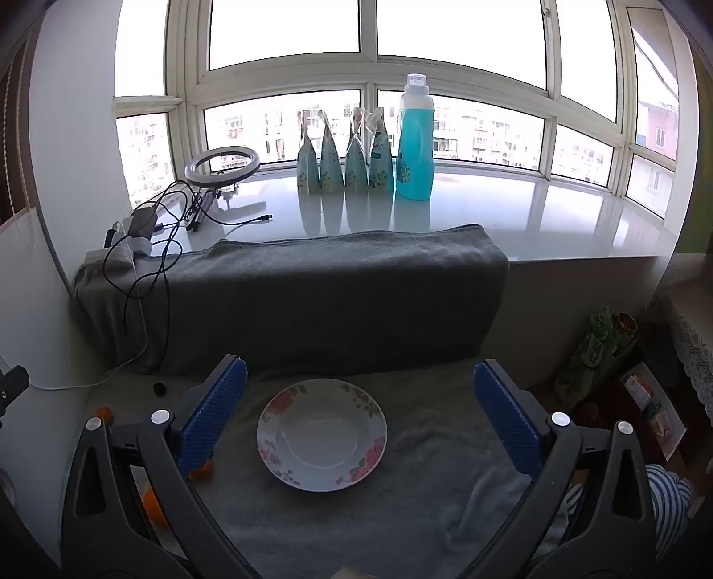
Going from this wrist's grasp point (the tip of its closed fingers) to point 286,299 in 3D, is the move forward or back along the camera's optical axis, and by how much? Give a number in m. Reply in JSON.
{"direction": "forward", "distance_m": 0.250}

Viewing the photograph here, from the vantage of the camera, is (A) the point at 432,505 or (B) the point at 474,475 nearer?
(A) the point at 432,505

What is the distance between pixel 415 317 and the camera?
41.6 cm

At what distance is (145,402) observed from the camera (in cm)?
35.7

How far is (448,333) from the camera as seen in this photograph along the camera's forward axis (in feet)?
1.45

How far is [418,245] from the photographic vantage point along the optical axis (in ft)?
1.34

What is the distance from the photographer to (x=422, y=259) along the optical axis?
1.246ft

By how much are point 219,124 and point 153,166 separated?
0.33 meters

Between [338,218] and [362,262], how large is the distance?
19.8 centimetres

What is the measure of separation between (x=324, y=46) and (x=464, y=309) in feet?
3.42

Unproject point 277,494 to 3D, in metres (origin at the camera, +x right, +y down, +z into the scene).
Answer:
(-0.106, 0.284, 0.271)

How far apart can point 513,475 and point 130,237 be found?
74.9 centimetres

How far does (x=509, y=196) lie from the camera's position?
0.72 meters

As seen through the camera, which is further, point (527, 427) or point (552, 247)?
point (552, 247)

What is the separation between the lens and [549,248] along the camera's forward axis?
1.440ft

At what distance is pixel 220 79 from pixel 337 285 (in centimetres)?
99.7

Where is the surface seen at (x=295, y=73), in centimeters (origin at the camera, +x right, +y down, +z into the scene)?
(-23.2, -77.1, 78.8)

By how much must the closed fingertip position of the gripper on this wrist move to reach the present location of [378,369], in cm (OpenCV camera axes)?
(3.5, 11.8, 33.3)

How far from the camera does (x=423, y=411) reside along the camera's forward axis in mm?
381

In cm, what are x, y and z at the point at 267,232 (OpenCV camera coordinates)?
(-17.0, -9.1, 49.3)

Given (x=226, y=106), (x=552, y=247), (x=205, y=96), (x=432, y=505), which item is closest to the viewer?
(x=432, y=505)

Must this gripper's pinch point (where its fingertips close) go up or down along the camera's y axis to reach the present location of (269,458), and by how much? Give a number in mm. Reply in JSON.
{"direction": "down", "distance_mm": 199}

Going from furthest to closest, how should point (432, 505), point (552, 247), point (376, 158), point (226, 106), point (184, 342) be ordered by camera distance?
point (226, 106)
point (376, 158)
point (552, 247)
point (184, 342)
point (432, 505)

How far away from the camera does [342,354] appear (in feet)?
1.45

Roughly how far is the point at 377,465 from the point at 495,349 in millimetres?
351

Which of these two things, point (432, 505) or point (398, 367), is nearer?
point (432, 505)

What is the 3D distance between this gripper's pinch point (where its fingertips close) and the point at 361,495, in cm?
28.3
